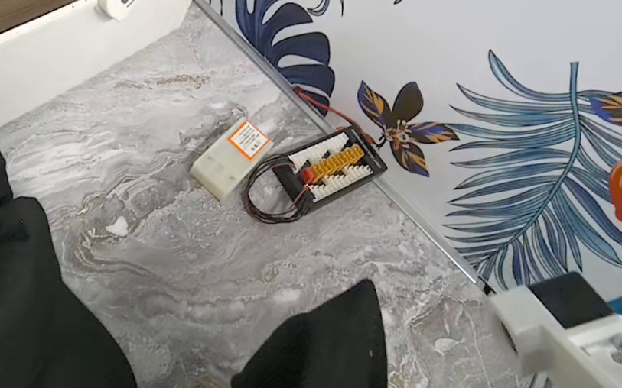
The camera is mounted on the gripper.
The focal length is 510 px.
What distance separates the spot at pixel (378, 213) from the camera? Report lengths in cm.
64.2
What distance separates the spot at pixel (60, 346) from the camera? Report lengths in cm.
38.0
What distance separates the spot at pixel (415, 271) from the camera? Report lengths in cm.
62.6
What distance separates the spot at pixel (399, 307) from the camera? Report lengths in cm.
58.9
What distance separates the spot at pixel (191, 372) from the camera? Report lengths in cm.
44.1
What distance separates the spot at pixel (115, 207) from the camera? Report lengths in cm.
47.2
